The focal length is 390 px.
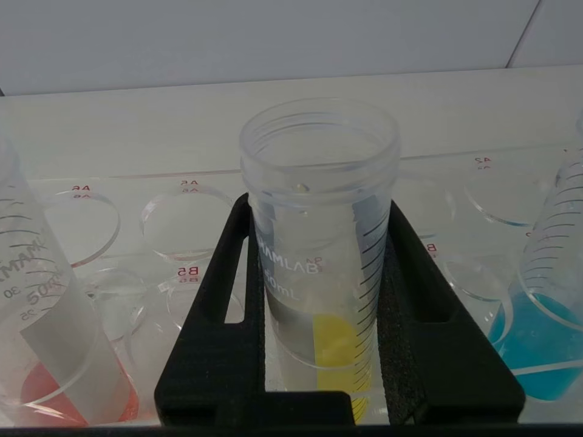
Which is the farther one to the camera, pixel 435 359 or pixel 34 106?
pixel 34 106

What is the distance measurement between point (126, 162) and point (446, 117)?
0.893 ft

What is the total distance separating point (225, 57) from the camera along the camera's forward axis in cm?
36.0

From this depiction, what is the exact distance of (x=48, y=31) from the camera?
0.33 metres

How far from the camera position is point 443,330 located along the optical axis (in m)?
0.08

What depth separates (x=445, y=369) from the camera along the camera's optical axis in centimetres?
6.8

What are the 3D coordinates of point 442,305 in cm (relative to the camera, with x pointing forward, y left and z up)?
(8.2, -3.1, -1.8)

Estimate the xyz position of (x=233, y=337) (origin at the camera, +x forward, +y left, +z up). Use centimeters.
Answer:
(7.6, 1.1, -2.3)

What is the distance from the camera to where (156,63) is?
0.36 m

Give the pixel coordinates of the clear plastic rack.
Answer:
(186, 206)

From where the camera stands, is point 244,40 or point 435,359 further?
point 244,40

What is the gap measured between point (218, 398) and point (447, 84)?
15.12 inches

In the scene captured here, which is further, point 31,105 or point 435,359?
point 31,105

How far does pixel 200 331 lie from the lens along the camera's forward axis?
0.253 ft

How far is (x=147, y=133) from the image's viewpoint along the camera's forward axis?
327 mm

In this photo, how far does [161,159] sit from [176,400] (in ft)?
0.89

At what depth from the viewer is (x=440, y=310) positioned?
0.08 meters

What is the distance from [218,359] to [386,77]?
0.37 meters
